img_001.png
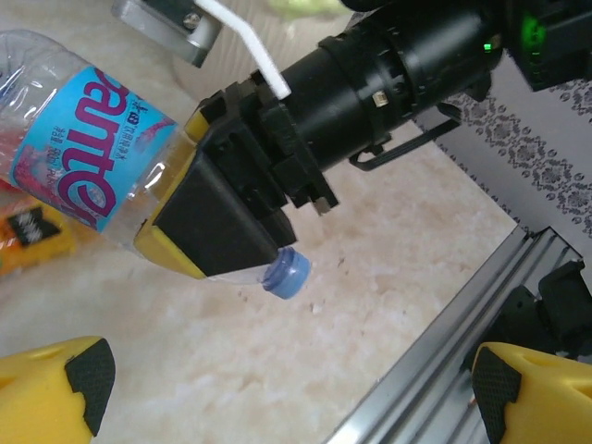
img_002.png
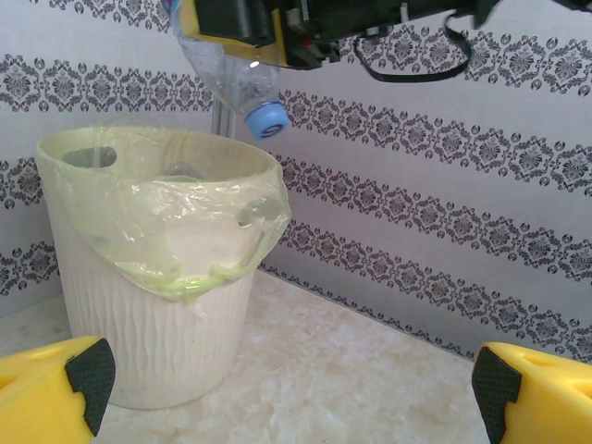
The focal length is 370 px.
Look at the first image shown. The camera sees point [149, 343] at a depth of 33 cm.
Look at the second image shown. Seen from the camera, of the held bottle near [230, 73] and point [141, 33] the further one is point [141, 33].
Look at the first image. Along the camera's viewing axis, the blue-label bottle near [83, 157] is 16 cm out.
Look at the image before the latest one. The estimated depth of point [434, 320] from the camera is 46 cm.
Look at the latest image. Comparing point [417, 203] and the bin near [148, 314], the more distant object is point [417, 203].
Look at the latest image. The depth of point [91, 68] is 55 cm.
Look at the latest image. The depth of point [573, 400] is 6 cm.
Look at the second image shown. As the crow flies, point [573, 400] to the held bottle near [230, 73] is 29 cm.
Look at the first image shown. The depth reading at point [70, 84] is 16 cm.
